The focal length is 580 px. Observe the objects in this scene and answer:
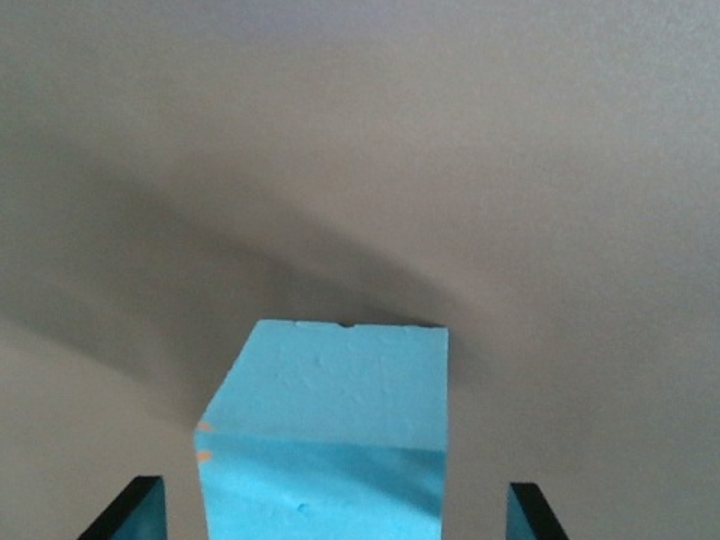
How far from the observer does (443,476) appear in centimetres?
12.7

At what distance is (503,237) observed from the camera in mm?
160

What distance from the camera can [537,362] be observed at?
177mm

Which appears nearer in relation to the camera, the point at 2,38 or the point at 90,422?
the point at 2,38

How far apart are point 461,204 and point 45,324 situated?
0.145 metres

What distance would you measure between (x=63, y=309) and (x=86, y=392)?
3.5 centimetres

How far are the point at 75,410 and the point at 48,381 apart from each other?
0.014m

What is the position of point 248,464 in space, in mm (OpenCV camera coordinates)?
(-26, 45, 133)

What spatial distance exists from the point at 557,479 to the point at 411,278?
3.67 inches

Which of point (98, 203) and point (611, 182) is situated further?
point (98, 203)

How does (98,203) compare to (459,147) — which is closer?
(459,147)

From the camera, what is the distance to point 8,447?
231 millimetres

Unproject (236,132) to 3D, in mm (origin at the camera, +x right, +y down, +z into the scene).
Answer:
(-33, -36, 156)

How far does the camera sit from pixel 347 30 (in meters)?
0.141

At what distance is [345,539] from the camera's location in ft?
0.455

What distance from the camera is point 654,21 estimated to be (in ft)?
0.427

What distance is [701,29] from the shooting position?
5.10 inches
